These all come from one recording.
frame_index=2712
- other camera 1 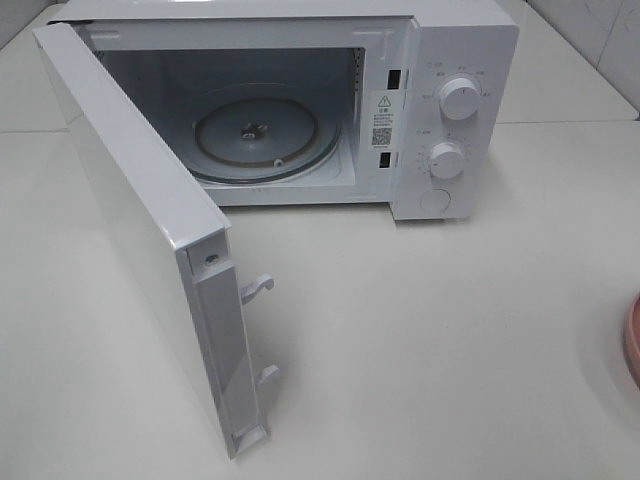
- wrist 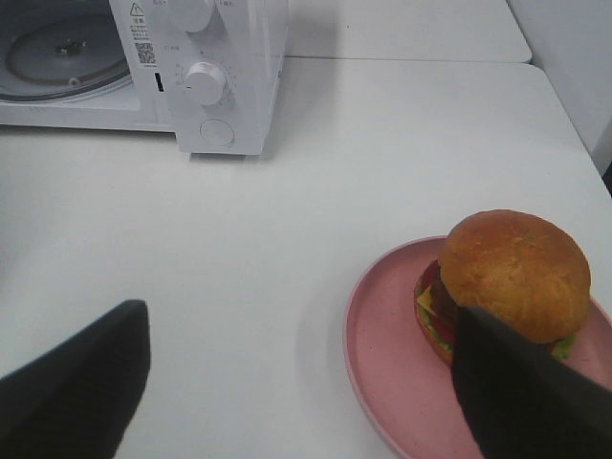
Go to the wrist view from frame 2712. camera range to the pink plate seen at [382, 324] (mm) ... 369
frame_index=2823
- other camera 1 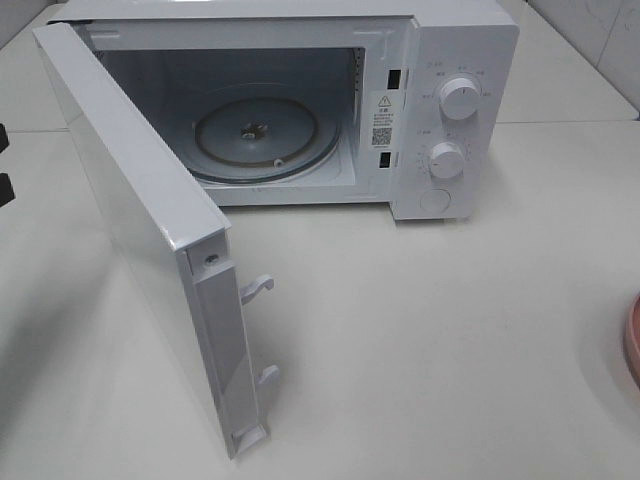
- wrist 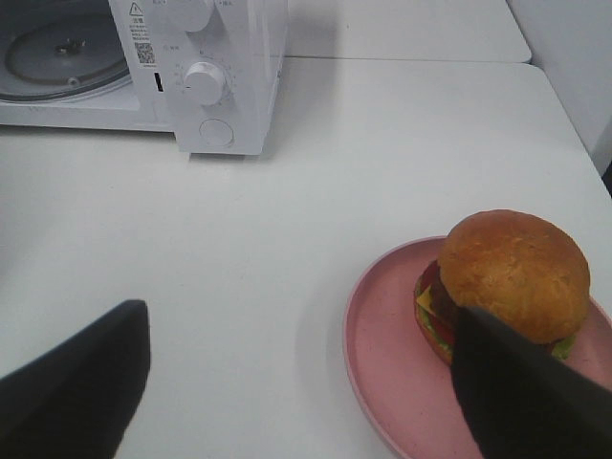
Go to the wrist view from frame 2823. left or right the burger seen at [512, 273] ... right
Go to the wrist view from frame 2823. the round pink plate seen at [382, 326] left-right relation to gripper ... right
